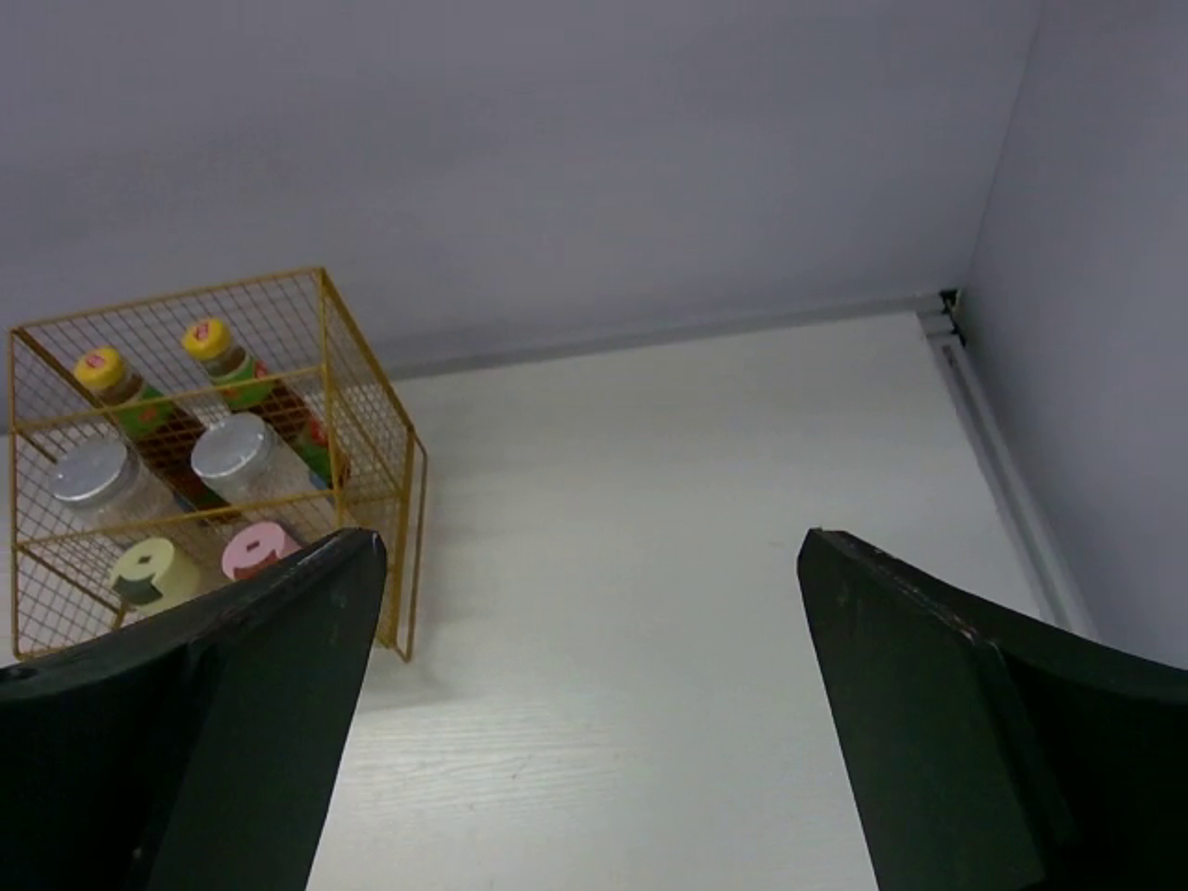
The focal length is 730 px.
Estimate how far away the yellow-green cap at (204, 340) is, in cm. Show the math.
Physical size: about 3.2 cm
Edges: (187, 352), (226, 326)
Size in the image = sqrt((226 - 187)^2 + (352 - 326)^2) = 47 px
Depth = focal length * physical size / size in the image = 730 * 3.2 / 47 = 49.7 cm
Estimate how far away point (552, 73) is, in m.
0.570
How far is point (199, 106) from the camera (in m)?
0.587
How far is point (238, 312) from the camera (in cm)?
75.8
